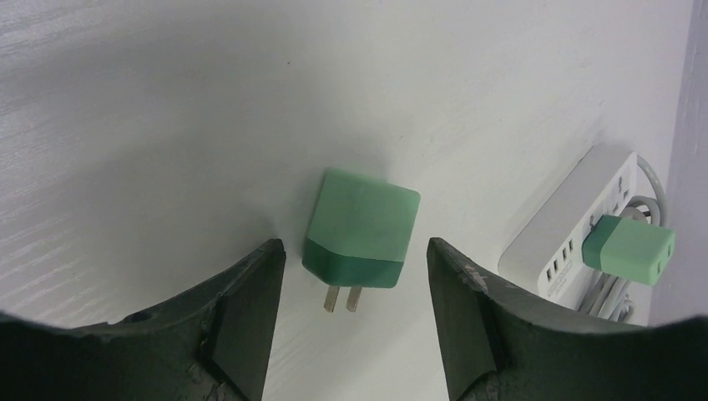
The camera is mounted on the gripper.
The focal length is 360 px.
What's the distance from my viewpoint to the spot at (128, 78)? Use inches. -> It's roughly 4.2 inches from the lens.
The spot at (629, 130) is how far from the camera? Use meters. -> Around 0.362 meters.
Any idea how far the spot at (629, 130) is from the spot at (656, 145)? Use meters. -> About 0.100 meters apart.
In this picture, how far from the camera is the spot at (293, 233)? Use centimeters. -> Maybe 15.5 centimeters.
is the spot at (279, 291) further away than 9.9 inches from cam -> no
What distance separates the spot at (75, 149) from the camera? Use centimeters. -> 10.4 centimeters, roughly.
